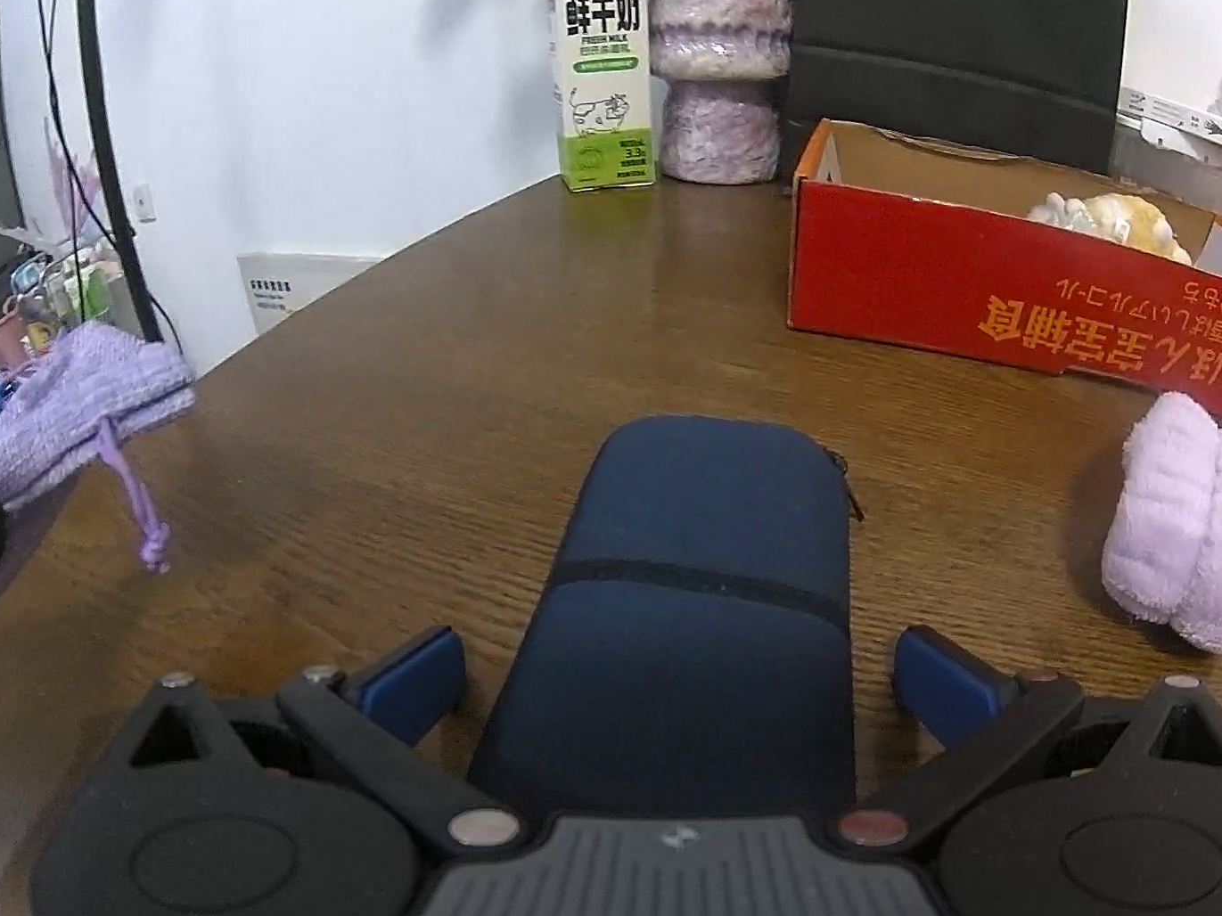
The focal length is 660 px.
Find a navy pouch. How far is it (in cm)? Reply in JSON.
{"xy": [699, 592], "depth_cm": 13.9}
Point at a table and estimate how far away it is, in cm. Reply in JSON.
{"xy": [503, 334], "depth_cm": 29.6}
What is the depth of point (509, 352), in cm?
28.3
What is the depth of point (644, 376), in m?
0.264
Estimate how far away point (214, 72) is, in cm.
73.0
